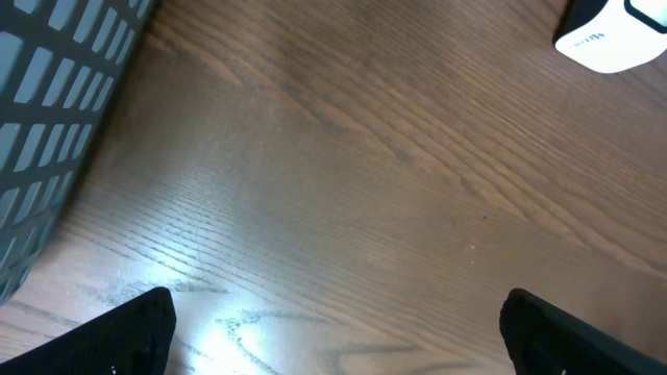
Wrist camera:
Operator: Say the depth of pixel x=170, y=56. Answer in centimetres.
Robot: 28.3 centimetres
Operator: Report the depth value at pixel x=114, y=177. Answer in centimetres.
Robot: 28.6 centimetres
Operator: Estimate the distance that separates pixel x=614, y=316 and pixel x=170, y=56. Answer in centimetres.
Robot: 60.5 centimetres
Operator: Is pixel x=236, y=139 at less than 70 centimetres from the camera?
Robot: Yes
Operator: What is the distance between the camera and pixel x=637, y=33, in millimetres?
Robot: 314 millimetres
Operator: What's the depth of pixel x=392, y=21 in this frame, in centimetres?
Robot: 32.3 centimetres
